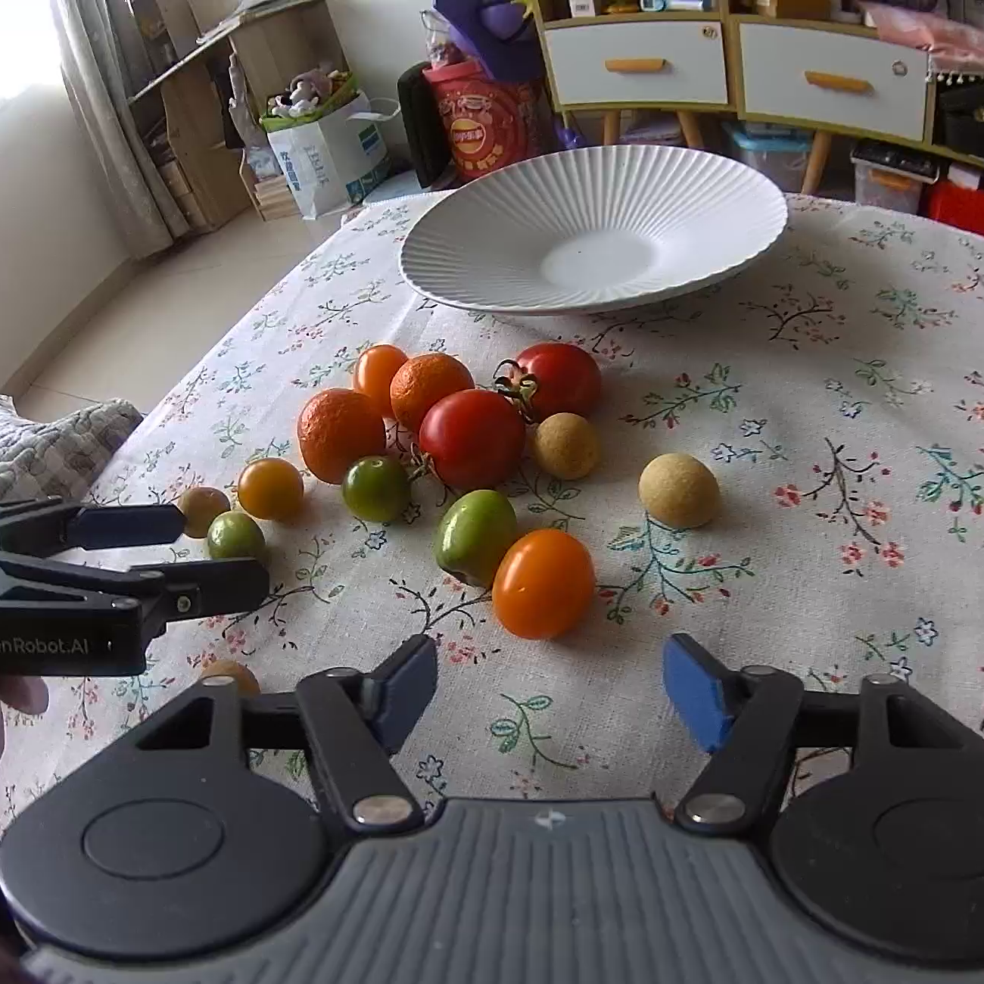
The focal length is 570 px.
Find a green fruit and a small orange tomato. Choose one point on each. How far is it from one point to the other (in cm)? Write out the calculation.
Green fruit: at (474, 534), depth ≈ 18.1 cm
Small orange tomato: at (546, 575), depth ≈ 16.5 cm
Gap across the image ≈ 2.6 cm
Depth gap = 18.1 − 16.5 = 1.6 cm
Total distance = √(gap across the image² + depth gap²) = √(2.6² + 1.6²) = 3.1 cm
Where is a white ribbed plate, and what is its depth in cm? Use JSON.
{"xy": [588, 230], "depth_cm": 31.5}
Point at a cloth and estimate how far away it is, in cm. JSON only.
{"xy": [920, 411], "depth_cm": 20.0}
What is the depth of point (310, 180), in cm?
127.7
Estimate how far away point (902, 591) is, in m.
0.161
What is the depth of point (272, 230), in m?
1.437
